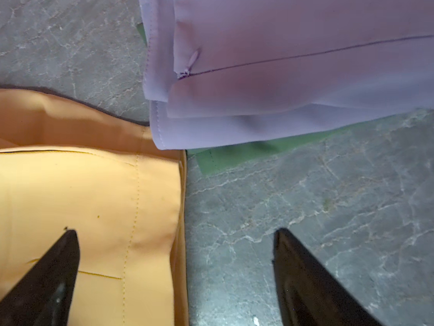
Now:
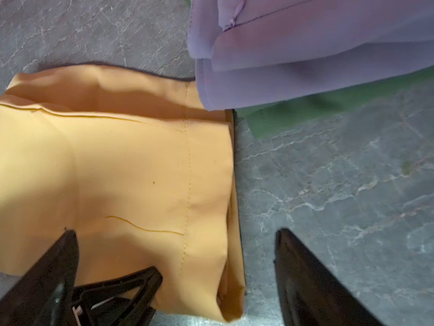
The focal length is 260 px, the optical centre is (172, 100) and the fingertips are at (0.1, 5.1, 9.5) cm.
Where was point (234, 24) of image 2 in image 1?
[188, 73]
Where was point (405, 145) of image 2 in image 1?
[325, 185]
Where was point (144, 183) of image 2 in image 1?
[87, 219]
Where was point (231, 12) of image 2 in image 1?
[186, 61]
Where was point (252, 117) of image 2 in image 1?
[201, 155]
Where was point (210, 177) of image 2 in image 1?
[156, 214]
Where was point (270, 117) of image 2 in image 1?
[218, 156]
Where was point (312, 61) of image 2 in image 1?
[257, 115]
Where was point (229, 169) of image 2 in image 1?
[176, 207]
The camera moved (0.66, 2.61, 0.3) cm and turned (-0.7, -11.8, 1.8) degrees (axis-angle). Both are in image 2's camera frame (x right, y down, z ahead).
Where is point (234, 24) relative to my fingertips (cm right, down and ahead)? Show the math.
Match in image 1: (188, 73)
Lens distortion: small
Without the rotation = (188, 73) rotated by (0.7, 11.8, -1.8) degrees = (242, 67)
Disparity in y = 67 - 24 = 43 px
Pixels from centre = 67 - 100 = -33 px
Depth = (focal length * move down - pixels from centre * move ahead) / disparity = (260 * 2.61 - (-33) * 0.3) / 43 = (678.6 - (-9.9)) / 43 = 688.5 / 43 = 16.0 cm
Right of the camera: about 3.8 cm
Down from the camera: about -4.4 cm
From the fingertips = (right, down, depth) - fingertips = (3.8, -4.4, 16.0) - (0.1, 5.1, 9.5) = (3.7, -9.5, 6.5) cm
Between the fingers? no
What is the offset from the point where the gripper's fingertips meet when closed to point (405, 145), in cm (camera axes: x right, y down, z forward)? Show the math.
Match in image 1: (325, 185)
Lens distortion: small, but non-square pixels can throw off triangulation
Depth: about 16.5 cm
Right of the camera: about 14.8 cm
Down from the camera: about 2.7 cm
From the fingertips = (right, down, depth) - fingertips = (14.8, 2.7, 16.5) - (0.1, 5.1, 9.5) = (14.7, -2.4, 7.0) cm
Between the fingers? no
